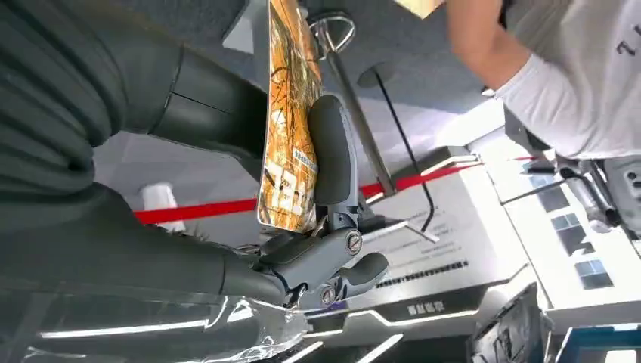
<question>How much distance separates the camera from the surface at x=625, y=82?</question>
<answer>0.58 m</answer>
<question>The surface at x=596, y=192 is less than 1.2 m from camera, true? Reply YES or NO.</question>
<answer>NO</answer>
<question>How far into the scene is the surface at x=323, y=43, counting from the camera?</question>
<answer>1.70 m</answer>
<question>How far away does the surface at x=190, y=36 sit from the point where this was shot?</question>
<answer>1.41 m</answer>
<question>how far the surface at x=323, y=43 from the surface at x=596, y=192</question>
<answer>1.59 m</answer>
<question>I'm trying to figure out if the surface at x=597, y=195 or the surface at x=611, y=110 is closer to the camera. Which?</question>
<answer>The surface at x=611, y=110</answer>
